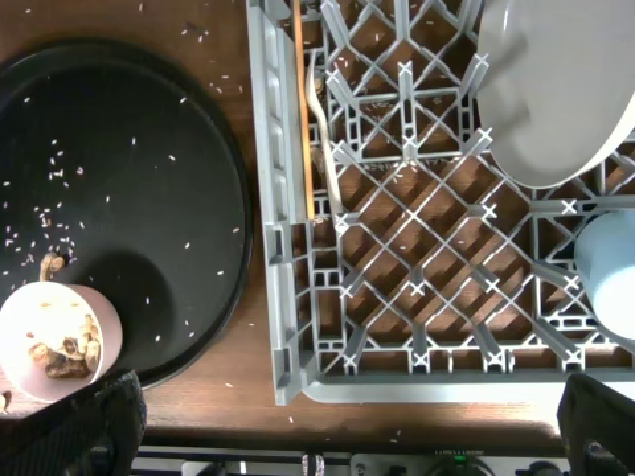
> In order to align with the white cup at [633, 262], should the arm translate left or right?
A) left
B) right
B
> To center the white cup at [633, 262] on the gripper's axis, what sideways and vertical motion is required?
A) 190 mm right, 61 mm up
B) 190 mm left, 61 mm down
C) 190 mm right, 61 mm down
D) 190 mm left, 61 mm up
C
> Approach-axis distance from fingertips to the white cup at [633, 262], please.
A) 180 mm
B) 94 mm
A
